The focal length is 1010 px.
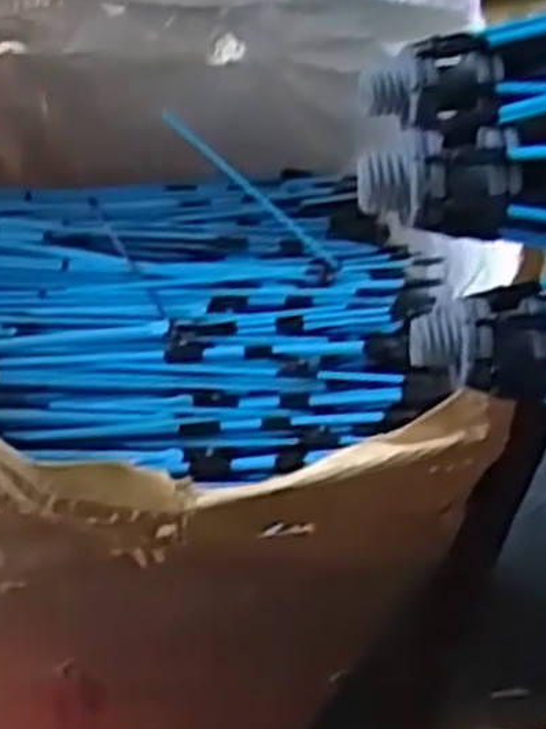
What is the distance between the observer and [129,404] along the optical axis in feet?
1.695

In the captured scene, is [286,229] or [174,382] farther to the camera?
[286,229]

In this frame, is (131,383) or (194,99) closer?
(131,383)

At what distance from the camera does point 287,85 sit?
0.614 meters

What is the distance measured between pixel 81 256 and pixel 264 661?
0.272 metres

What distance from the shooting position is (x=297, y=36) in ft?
1.895

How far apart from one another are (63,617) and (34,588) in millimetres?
40

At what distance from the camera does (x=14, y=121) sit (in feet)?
2.041

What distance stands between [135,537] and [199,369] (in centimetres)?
12.1

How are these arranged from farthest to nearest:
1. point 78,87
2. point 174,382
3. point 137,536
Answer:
point 78,87 → point 174,382 → point 137,536

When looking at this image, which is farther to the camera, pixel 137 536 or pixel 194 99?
pixel 194 99

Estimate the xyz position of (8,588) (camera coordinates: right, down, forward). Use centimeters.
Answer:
(-13.3, 11.1, 51.0)

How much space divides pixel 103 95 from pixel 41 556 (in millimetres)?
296

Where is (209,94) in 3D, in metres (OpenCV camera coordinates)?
(-0.041, -0.172, 0.626)

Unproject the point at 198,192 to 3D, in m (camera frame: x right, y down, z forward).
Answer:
(-0.050, -0.114, 0.658)

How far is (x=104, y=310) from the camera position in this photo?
1.786 ft

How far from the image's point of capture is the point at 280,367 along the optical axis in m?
0.526

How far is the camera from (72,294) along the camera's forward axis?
54.9cm

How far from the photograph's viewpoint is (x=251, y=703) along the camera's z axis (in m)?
0.704

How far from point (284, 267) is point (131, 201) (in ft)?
0.419

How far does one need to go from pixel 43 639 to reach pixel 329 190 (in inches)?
13.10

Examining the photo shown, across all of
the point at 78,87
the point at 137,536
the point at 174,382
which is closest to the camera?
the point at 137,536

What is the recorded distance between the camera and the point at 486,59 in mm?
276
